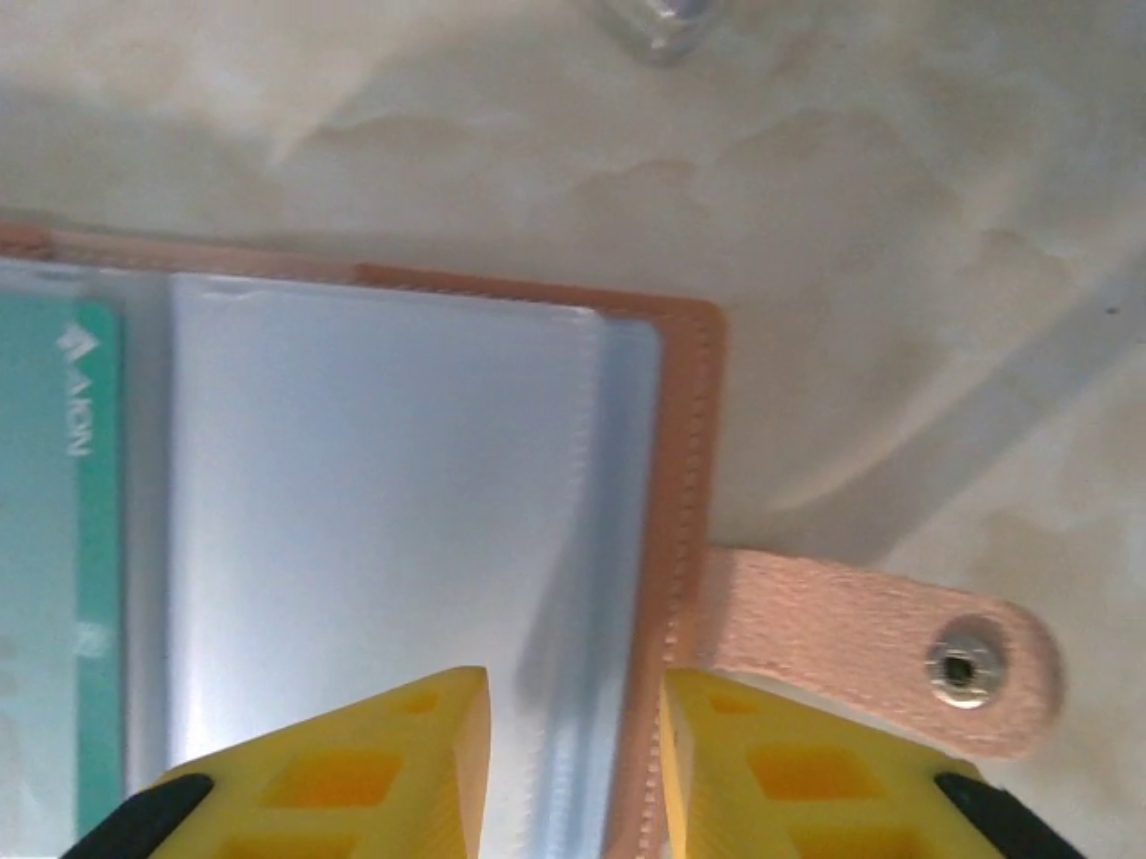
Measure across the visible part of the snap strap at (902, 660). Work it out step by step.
Real span ~ 5.2 cm
Edges: (703, 615), (1062, 696)
Apparent span = sqrt((1062 - 703)**2 + (696 - 615)**2) = 368 px
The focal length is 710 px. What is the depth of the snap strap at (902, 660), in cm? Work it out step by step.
Distance = focal length * real span / apparent span = 710 * 5.2 / 368 = 10.0 cm
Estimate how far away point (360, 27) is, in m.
0.103
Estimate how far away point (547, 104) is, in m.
0.108
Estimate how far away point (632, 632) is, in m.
0.118
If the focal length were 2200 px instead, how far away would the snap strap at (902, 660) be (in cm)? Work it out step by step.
Distance = focal length * real span / apparent span = 2200 * 5.2 / 368 = 31.1 cm
